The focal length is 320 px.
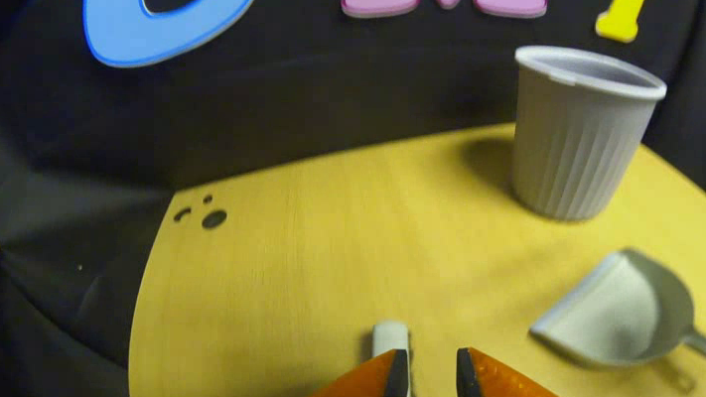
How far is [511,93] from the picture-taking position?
1.760 ft

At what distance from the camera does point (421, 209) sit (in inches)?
19.00

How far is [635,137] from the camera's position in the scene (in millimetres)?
267

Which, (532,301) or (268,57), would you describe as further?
(268,57)

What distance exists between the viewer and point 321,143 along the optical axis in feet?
1.820

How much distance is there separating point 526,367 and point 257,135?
526 mm

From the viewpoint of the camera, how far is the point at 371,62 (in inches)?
17.33

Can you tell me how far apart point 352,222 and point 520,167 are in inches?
10.86

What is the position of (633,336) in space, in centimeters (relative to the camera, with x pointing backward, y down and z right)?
(-22.5, 18.4, 31.2)

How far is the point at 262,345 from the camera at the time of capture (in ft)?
1.126

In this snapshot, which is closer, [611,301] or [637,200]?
[611,301]

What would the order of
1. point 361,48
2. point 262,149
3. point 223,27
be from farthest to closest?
1. point 262,149
2. point 361,48
3. point 223,27

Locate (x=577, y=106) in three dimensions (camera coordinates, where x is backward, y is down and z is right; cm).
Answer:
(-27.5, -12.3, 24.1)

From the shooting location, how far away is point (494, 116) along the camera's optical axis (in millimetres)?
579

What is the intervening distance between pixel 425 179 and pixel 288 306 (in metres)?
0.330

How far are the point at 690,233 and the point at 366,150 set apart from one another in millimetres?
633

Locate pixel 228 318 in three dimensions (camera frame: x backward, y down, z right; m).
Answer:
(-0.383, 0.177, -0.177)

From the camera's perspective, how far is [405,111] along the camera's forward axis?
0.533 metres

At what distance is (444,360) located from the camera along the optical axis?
0.283m

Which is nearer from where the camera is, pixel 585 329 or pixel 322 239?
pixel 585 329

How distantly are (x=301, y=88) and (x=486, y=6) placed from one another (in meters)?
0.330

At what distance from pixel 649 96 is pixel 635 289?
0.280 meters

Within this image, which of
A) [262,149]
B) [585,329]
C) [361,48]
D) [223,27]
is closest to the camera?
[585,329]
